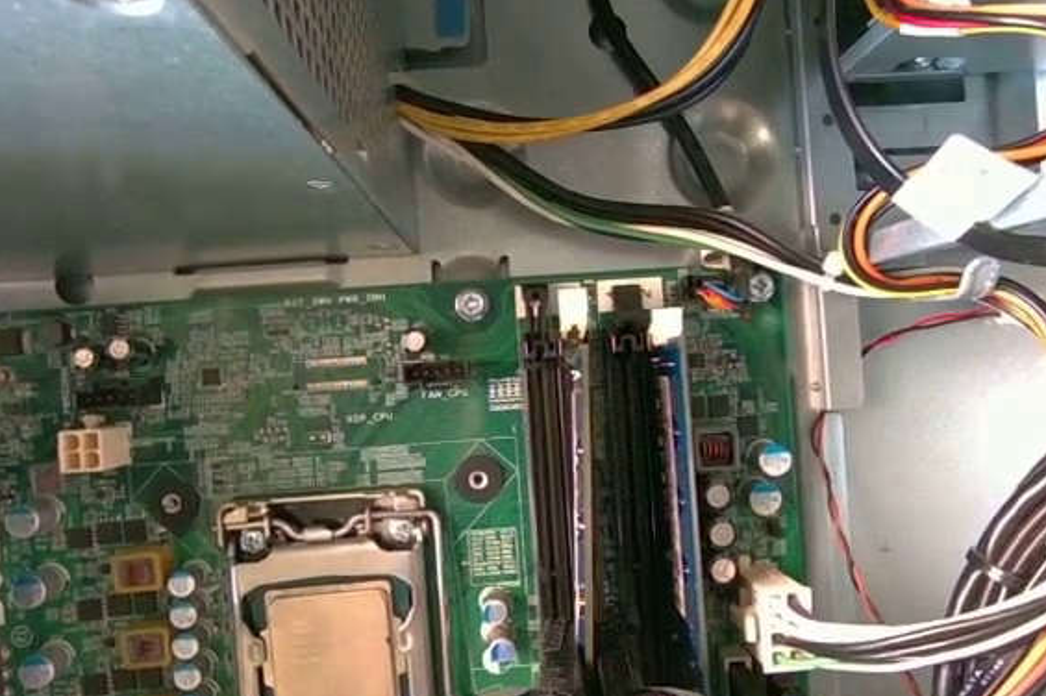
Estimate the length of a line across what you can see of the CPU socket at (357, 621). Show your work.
Physical span ~ 5.0 cm
Opposite edges: (236, 635), (445, 612)
Span in the image = sqrt((445 - 236)**2 + (635 - 612)**2) = 210 px
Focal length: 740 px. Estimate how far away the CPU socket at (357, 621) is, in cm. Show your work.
Distance = focal length * physical span / span in the image = 740 * 5.0 / 210 = 17.6 cm
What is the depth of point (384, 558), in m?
0.177
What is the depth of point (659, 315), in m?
0.164
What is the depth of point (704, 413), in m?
0.186
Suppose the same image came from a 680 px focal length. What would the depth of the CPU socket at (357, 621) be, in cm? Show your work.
Distance = focal length * physical span / span in the image = 680 * 5.0 / 210 = 16.2 cm
